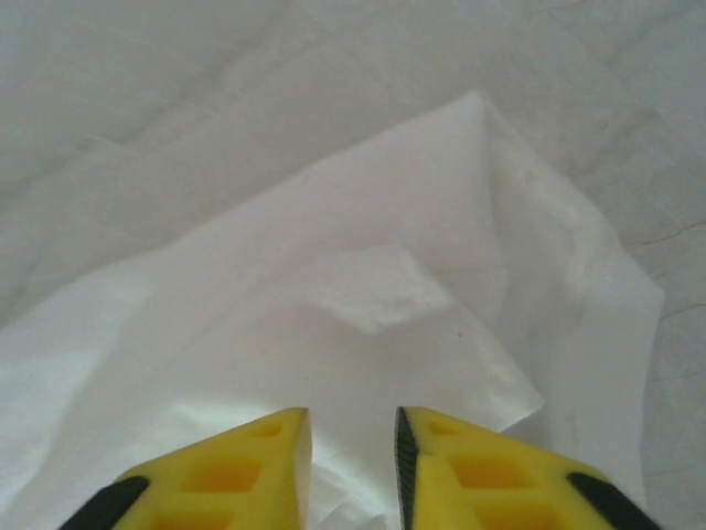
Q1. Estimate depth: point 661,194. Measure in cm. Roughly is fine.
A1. 14 cm

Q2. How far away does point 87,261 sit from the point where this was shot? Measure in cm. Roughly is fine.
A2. 18 cm

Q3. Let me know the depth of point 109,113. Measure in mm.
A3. 181 mm

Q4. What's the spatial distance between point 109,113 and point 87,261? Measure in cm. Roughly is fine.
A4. 6 cm

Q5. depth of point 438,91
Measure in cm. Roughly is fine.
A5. 15 cm

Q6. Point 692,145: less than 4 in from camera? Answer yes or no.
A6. no

